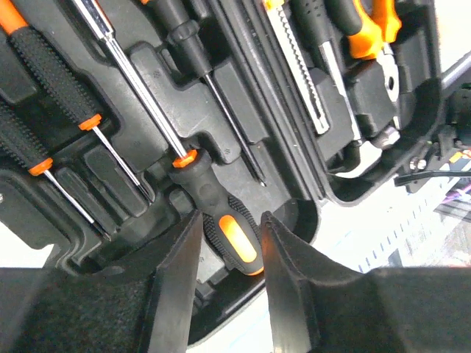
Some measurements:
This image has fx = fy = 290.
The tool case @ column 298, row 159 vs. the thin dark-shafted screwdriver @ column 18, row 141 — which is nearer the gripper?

the tool case

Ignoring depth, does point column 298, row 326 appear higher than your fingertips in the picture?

no

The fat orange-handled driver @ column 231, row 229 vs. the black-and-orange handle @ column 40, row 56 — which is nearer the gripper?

the fat orange-handled driver

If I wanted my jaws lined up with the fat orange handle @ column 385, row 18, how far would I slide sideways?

right: 109 millimetres

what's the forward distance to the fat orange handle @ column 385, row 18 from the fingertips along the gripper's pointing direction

135 millimetres

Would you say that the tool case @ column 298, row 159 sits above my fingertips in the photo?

yes

